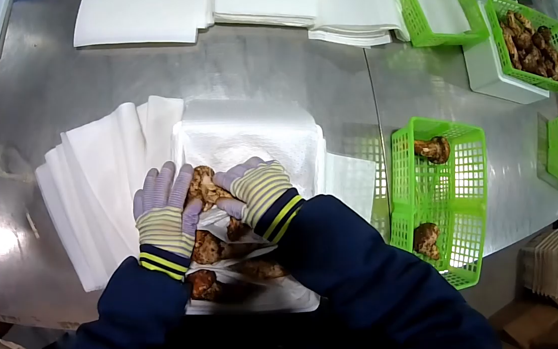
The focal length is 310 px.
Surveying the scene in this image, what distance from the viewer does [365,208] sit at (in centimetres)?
60.8

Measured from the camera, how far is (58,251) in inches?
18.85

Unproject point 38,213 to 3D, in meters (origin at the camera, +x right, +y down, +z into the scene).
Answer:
(-0.478, 0.080, 0.476)

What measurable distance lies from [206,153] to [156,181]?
8.8 centimetres

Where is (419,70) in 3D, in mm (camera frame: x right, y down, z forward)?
(342, -245, 655)

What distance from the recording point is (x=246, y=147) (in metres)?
0.458

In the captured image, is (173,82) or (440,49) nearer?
(173,82)

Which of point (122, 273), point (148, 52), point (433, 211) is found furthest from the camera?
point (433, 211)

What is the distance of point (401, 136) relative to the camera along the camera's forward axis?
585 mm

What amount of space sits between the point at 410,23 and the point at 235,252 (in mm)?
624

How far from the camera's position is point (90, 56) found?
1.669 ft

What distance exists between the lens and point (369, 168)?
0.606 m

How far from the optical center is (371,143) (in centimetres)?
62.1

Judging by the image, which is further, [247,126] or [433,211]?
[433,211]

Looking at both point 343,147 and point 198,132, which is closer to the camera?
point 198,132

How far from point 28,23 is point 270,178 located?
27.16 inches

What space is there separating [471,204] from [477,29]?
1.405ft

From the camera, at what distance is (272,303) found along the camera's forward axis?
458 millimetres

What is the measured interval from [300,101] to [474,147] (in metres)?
0.409

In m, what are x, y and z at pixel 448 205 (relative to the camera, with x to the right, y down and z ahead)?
(0.400, 0.071, 0.646)

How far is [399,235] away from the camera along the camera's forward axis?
1.929 ft

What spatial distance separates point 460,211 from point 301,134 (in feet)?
1.457

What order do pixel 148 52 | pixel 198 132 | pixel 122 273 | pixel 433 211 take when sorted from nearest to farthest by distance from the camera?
1. pixel 122 273
2. pixel 198 132
3. pixel 148 52
4. pixel 433 211
